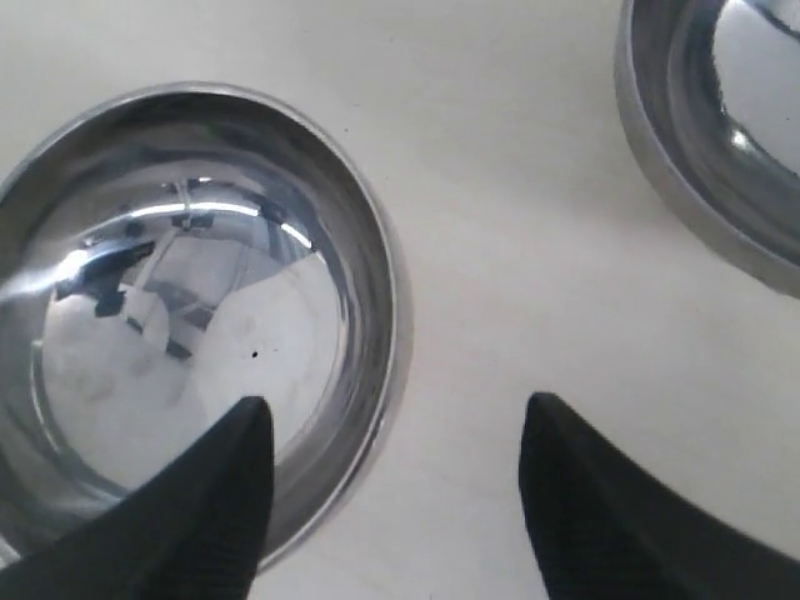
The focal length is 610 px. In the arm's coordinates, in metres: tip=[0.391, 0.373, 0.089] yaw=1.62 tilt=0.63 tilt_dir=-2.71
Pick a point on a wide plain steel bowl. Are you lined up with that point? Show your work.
Wide plain steel bowl: at (738, 138)
Spot straight below the gripper: (460, 428)
Error right in the picture: about 0.092 m
Error up in the picture: about 0.096 m
Picture right, in the arm's axes = (cos(yaw), sin(yaw)) = (cos(1.62), sin(1.62)) = (-0.049, 0.999)
Picture up, in the arm's axes = (-sin(yaw), cos(yaw)) = (-0.999, -0.049)
Move = error right * picture right + error up * picture up = 0.092 * (-0.049, 0.999) + 0.096 * (-0.999, -0.049) = (-0.100, 0.087) m
Target = tip + move = (0.391, 0.373) + (-0.100, 0.087) = (0.291, 0.460) m
Length of the move = sqrt((-0.100)^2 + 0.087^2) = 0.133 m
Lined up (within 0.02 m)? 0.133 >= 0.02, so no
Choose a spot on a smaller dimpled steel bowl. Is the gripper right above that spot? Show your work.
Smaller dimpled steel bowl: at (188, 313)
Spot straight below the gripper: (460, 428)
Error right in the picture: about -0.102 m
Error up in the picture: about 0.040 m
Picture right, in the arm's axes = (cos(yaw), sin(yaw)) = (cos(1.62), sin(1.62)) = (-0.049, 0.999)
Picture up, in the arm's axes = (-sin(yaw), cos(yaw)) = (-0.999, -0.049)
Move = error right * picture right + error up * picture up = -0.102 * (-0.049, 0.999) + 0.040 * (-0.999, -0.049) = (-0.035, -0.104) m
Target = tip + move = (0.391, 0.373) + (-0.035, -0.104) = (0.356, 0.269) m
Length of the move = sqrt((-0.035)^2 + (-0.104)^2) = 0.110 m
Lined up (within 0.02 m)? 0.110 >= 0.02, so no
